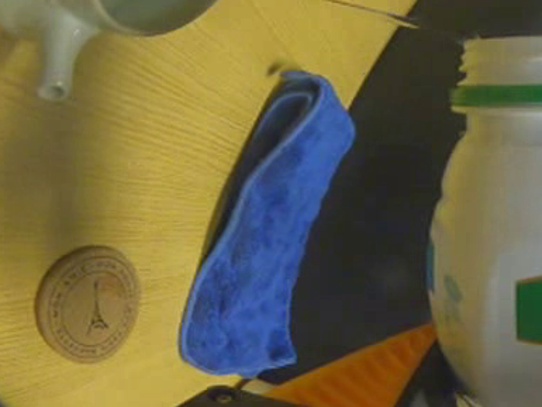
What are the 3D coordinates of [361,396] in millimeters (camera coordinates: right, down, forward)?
(17, 56, 99)

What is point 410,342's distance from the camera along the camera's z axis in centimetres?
12.4

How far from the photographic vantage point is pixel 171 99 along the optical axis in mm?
227

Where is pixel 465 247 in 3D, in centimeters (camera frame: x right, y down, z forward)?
(4.3, 1.1, 8.7)

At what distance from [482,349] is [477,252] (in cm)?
2.9

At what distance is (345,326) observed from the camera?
0.53m

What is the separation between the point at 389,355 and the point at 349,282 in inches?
16.53

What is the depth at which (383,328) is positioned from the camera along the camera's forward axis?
20.26 inches

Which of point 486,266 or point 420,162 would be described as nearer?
point 486,266

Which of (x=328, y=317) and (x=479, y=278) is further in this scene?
(x=328, y=317)

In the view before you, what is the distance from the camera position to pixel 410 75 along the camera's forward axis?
1.686 ft

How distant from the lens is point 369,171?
52.5 centimetres

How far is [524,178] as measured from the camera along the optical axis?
0.07m

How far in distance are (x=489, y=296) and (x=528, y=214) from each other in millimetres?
23

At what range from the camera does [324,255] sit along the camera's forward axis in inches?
21.60

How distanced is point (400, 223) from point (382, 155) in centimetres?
9.8
